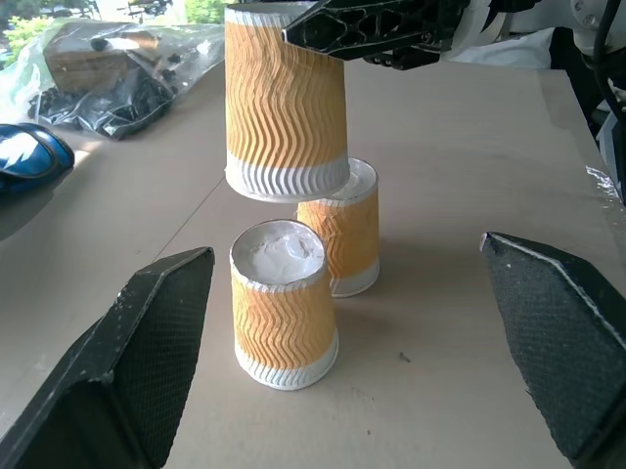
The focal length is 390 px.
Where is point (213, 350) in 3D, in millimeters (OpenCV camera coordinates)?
(-66, 75, 253)

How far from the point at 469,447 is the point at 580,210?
0.262 meters

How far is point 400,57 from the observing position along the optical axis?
0.624ft

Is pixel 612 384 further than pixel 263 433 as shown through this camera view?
No

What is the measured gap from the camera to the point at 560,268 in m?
0.071

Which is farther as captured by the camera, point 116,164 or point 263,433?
point 116,164

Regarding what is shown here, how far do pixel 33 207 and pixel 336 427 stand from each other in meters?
0.357

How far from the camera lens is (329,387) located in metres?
0.235

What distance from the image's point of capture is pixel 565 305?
0.068m

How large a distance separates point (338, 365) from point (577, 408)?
0.622 ft

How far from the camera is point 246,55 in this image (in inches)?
6.61

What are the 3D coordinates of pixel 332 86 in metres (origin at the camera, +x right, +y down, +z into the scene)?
(0.008, -0.071, 0.180)

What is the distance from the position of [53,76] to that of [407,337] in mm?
552

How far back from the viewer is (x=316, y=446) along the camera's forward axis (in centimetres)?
21.0

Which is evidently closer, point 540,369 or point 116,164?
point 540,369

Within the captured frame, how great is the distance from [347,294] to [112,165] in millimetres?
316

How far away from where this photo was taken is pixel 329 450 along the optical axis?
0.683ft

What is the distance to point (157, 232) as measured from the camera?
1.136 ft

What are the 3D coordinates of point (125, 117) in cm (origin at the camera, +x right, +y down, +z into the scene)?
(-23.1, -14.7, 47.0)

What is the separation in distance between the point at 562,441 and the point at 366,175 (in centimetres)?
20.2

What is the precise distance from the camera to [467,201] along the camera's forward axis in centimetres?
37.0

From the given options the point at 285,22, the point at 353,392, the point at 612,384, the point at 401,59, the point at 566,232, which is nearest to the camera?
the point at 612,384

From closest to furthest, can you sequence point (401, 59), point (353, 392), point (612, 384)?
1. point (612, 384)
2. point (401, 59)
3. point (353, 392)
